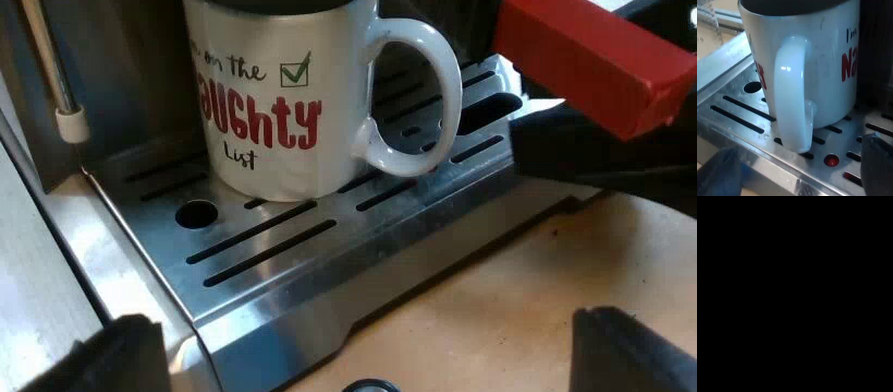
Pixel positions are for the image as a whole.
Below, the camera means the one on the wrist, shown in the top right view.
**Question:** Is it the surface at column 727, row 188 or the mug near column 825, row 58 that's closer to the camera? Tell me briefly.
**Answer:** The nearer one is the surface at column 727, row 188.

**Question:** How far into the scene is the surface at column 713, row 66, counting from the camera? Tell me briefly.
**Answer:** Roughly 30.8 centimeters from the viewpoint.

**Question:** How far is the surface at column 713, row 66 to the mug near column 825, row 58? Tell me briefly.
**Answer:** Best guess: 18.2 centimeters.

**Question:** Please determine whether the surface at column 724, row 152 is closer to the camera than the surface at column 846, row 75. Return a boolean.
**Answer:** True

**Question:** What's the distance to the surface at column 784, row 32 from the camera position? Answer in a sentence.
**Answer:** The camera is 15.1 centimeters from the surface at column 784, row 32.

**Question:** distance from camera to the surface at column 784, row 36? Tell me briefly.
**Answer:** About 15.3 centimeters.

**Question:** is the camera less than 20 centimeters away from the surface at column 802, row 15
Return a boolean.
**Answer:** True

